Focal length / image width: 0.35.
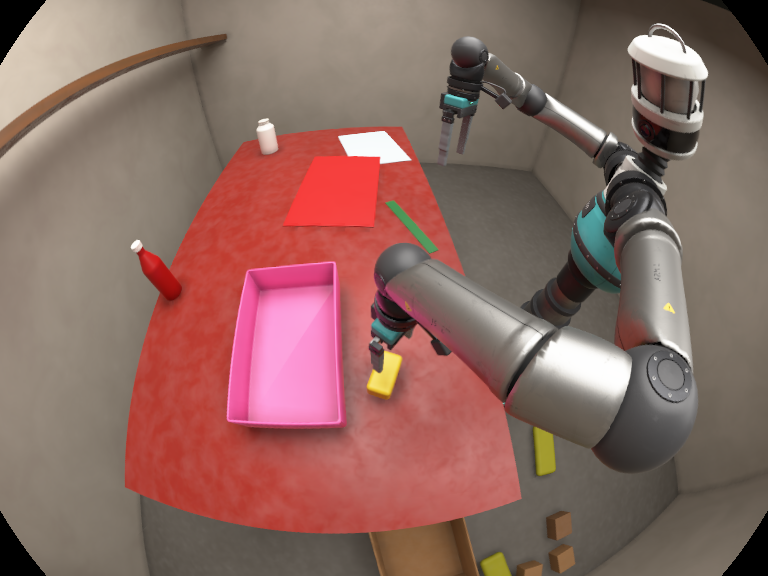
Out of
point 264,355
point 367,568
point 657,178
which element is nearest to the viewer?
point 657,178

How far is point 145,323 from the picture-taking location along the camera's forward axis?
119.0cm

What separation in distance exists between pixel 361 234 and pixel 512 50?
240.7 cm

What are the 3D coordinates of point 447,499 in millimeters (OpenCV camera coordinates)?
(123, 411, 396)

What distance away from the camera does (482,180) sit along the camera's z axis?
239.5cm

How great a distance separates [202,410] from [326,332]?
0.359m

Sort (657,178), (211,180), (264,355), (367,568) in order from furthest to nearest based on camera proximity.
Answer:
1. (211,180)
2. (367,568)
3. (264,355)
4. (657,178)

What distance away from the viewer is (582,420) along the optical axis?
0.112 m

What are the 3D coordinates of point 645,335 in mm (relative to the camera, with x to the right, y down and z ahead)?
(182, 33, 121)

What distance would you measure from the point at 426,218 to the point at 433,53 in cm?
190.2

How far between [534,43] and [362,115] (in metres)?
1.811

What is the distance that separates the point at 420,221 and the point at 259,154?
94.5 cm

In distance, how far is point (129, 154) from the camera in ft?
3.091

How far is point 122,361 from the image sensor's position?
36.88 inches

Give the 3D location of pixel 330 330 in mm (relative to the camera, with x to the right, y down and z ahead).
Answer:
(-122, 97, 595)

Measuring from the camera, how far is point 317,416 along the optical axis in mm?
487

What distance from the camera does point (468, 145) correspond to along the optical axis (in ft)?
7.817

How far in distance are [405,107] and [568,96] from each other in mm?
1662

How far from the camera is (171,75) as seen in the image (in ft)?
3.583

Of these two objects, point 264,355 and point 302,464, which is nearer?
point 302,464

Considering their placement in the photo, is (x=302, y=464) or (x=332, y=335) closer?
(x=302, y=464)

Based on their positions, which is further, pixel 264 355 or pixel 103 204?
pixel 103 204

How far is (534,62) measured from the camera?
62.07 inches
